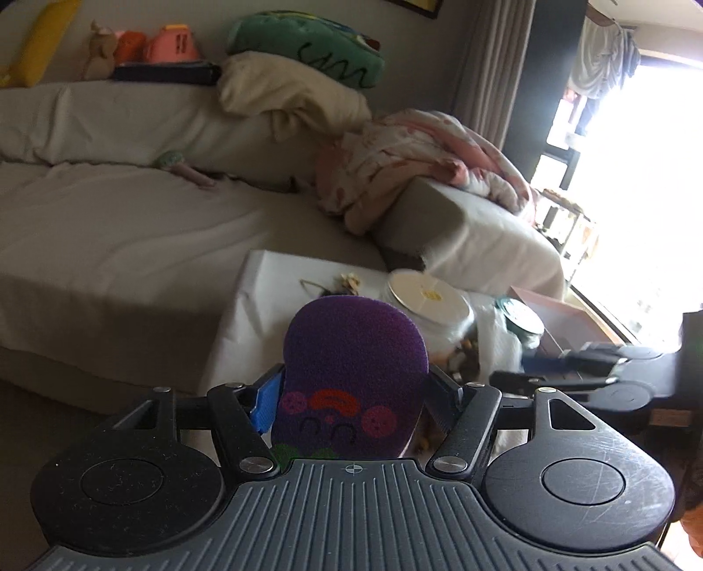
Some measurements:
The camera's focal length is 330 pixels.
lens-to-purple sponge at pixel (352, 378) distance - 11.7 centimetres.
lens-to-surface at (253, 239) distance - 60.2 centimetres.
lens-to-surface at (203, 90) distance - 75.9 centimetres.
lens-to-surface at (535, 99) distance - 86.1 centimetres.
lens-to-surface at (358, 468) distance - 6.0 centimetres.
